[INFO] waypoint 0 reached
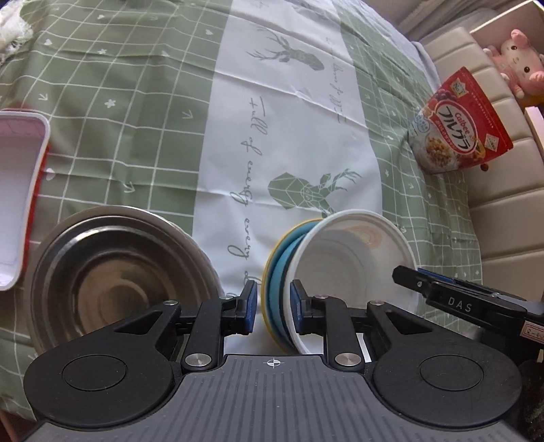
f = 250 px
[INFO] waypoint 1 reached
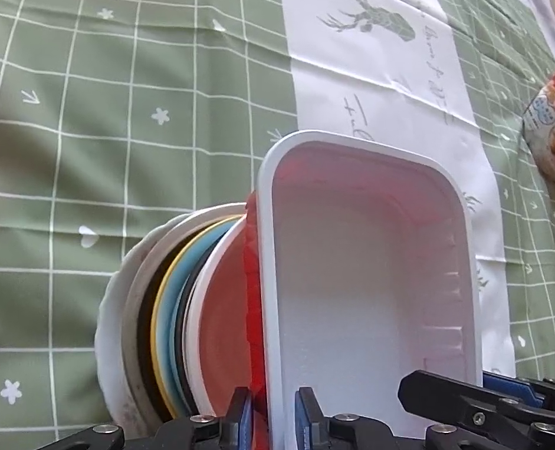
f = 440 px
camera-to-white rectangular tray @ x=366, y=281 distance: 19.5 centimetres
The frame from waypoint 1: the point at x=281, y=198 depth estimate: 18.4 centimetres
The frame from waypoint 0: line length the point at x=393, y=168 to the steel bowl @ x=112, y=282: 49.5 centimetres
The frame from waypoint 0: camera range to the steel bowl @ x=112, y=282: 20.9 centimetres
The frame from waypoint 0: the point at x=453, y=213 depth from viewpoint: 59.3 centimetres
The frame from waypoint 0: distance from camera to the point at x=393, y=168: 45.6 centimetres
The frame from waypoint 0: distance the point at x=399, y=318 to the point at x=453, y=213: 69.7 centimetres
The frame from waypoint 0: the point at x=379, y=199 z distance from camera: 41.2 centimetres
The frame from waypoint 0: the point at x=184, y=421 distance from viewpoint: 3.9 centimetres
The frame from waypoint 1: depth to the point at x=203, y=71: 35.3 centimetres
